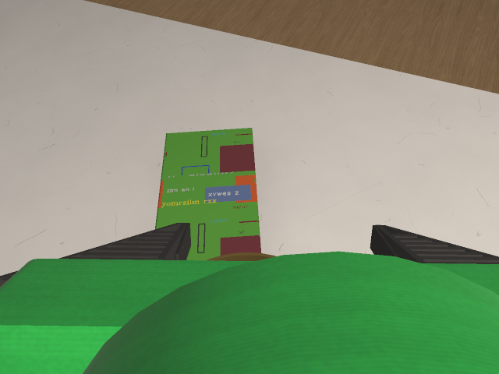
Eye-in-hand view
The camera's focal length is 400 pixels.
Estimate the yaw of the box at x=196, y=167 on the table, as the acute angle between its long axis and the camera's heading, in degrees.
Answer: 1
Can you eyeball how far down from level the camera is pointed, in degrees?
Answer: 52
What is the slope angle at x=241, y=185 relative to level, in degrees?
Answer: 0
